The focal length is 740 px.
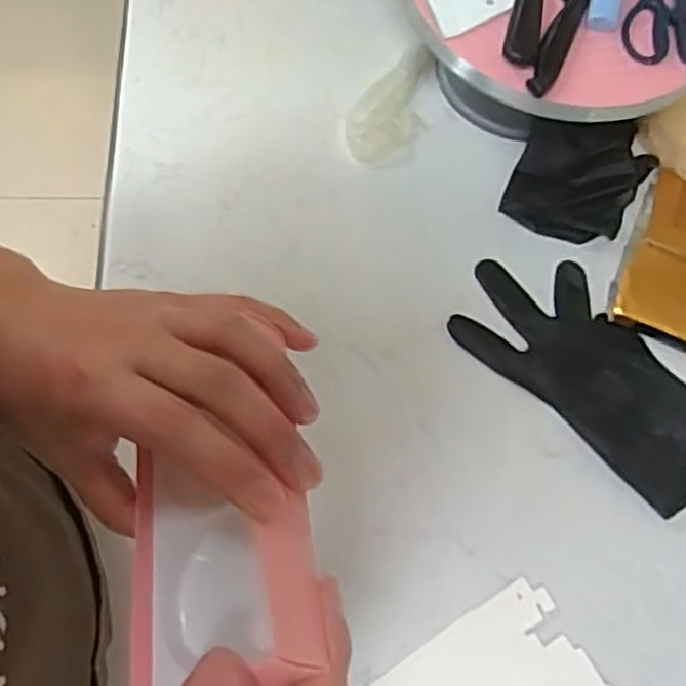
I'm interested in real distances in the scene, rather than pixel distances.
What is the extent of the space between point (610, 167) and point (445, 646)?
1.543 feet

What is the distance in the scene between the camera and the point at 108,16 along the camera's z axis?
5.941 feet

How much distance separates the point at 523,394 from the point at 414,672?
0.244m

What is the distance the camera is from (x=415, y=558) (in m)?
0.637

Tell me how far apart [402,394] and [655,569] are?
238 millimetres

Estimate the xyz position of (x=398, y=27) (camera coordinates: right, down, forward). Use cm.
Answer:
(5.6, -34.1, 77.4)

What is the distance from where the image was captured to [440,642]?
619mm

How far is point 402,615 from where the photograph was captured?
623 millimetres

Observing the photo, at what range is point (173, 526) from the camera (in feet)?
1.049

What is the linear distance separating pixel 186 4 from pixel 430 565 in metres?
0.622

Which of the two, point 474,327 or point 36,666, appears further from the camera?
point 474,327

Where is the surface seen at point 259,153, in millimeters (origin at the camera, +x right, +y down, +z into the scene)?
(-87, -193, 726)

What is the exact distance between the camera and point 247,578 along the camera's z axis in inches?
11.57

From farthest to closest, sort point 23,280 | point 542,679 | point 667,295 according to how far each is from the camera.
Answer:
point 667,295, point 542,679, point 23,280

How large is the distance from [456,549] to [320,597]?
0.386 m

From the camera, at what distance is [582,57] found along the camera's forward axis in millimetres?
629

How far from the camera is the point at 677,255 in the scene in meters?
0.703

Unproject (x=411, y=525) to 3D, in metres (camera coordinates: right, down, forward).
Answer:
(0.052, 0.147, 0.644)

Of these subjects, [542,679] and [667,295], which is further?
[667,295]

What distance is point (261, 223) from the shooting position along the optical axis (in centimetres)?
71.1

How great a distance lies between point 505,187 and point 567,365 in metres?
0.183

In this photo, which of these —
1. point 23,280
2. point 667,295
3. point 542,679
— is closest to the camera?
point 23,280

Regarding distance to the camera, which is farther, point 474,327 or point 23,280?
point 474,327
